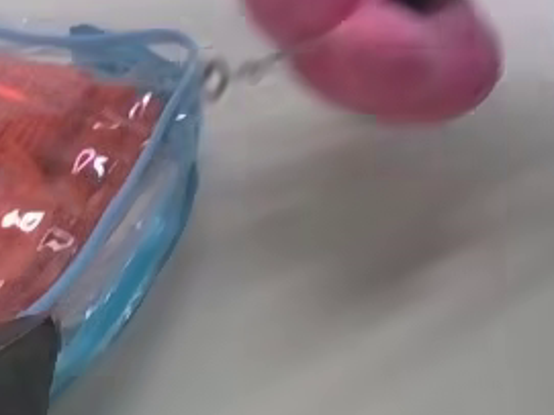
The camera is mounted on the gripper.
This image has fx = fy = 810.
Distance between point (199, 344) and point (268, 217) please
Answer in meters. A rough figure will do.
0.07 m.
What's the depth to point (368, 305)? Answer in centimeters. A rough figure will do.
25 cm.
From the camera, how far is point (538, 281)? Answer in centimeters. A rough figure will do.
29 cm.
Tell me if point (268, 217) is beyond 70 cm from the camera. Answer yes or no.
No.
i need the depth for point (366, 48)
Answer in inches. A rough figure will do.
10 in.
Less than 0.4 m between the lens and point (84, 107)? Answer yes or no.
Yes.
